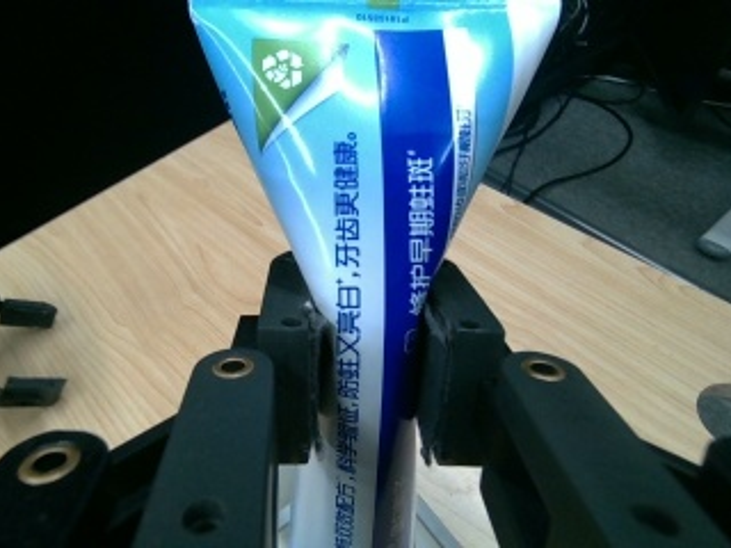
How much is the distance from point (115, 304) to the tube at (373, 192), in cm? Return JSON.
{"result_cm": 39.5}

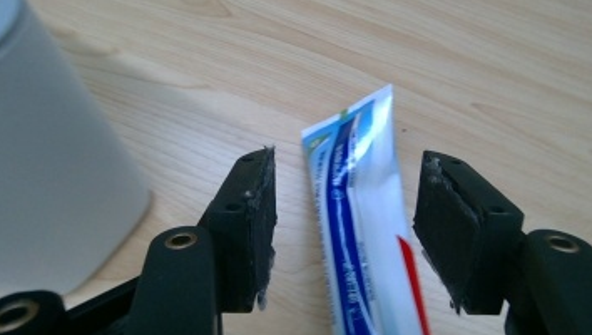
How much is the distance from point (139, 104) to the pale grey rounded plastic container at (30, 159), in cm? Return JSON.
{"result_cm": 11.1}

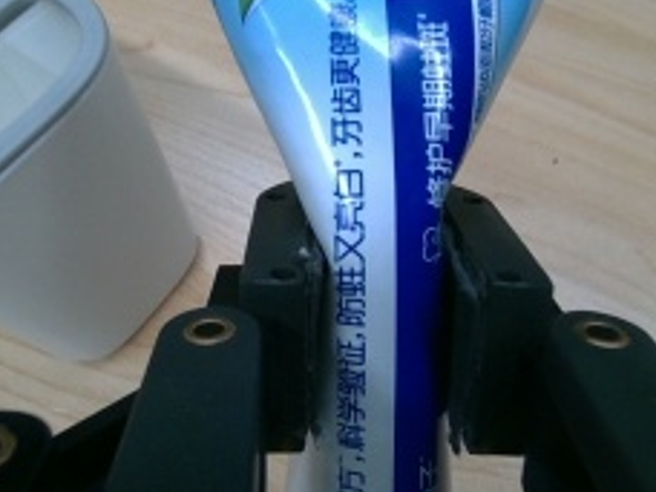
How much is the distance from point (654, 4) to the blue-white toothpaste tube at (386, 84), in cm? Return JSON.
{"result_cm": 26.4}

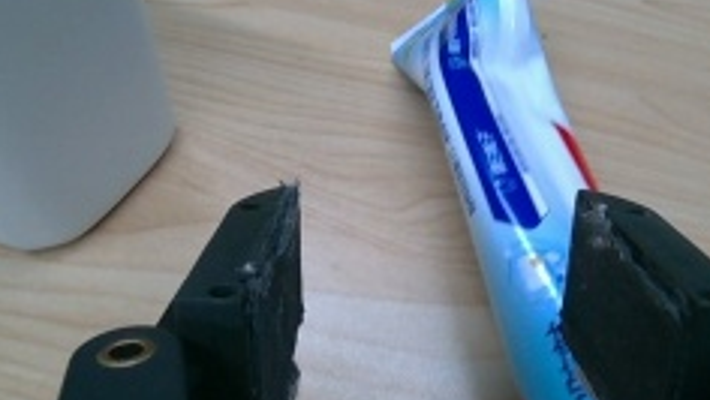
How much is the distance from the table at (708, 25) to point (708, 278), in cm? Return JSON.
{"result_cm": 22.4}

